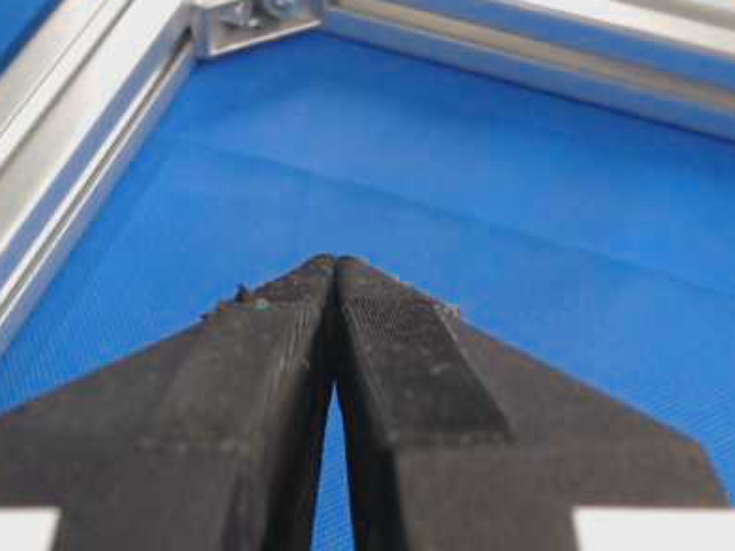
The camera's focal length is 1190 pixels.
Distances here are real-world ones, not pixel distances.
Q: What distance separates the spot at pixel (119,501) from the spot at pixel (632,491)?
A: 3.0 cm
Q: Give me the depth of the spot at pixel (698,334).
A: 28.9 cm
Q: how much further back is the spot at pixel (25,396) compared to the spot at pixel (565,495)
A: 19.2 cm
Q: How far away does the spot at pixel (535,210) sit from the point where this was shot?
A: 31.0 cm
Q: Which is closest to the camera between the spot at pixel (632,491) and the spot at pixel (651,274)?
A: the spot at pixel (632,491)
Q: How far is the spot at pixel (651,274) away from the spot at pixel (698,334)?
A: 2.0 cm
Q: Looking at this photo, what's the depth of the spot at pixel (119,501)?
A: 7.0 cm
